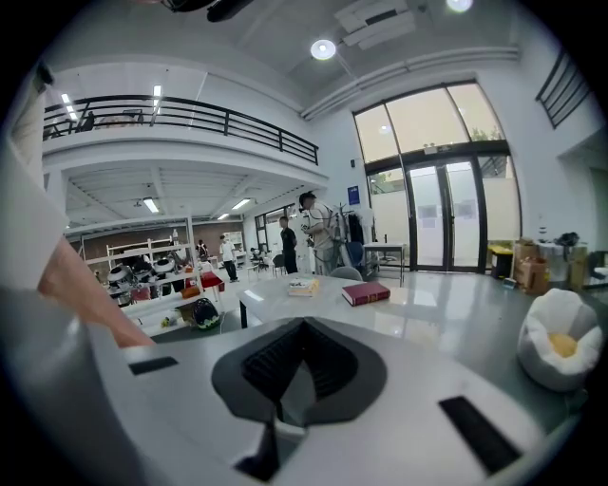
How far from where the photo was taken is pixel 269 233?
17.886ft

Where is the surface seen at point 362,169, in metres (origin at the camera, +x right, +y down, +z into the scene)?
(1.448, -1.900, 3.274)

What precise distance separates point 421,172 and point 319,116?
11.401 ft

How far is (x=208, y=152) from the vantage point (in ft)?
5.800

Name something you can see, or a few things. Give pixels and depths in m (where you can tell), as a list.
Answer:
- red book [366, 293]: 0.698 m
- cream round cushion [560, 347]

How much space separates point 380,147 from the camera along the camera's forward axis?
302.8 cm

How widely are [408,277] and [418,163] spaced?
2617 millimetres

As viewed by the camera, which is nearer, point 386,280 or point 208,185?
point 386,280

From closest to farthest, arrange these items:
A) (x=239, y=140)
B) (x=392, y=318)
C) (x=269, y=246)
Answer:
(x=392, y=318) → (x=239, y=140) → (x=269, y=246)

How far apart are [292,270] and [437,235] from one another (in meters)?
3.381

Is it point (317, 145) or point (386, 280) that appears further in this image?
point (317, 145)

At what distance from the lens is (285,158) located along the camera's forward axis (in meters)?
2.763

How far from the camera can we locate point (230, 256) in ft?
13.953

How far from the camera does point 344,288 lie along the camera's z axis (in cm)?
81.8

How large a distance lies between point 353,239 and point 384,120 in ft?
11.005

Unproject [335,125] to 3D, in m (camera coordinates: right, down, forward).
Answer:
(0.881, -3.443, 3.434)

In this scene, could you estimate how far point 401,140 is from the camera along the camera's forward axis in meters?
2.665

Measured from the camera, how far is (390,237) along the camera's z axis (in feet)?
10.709
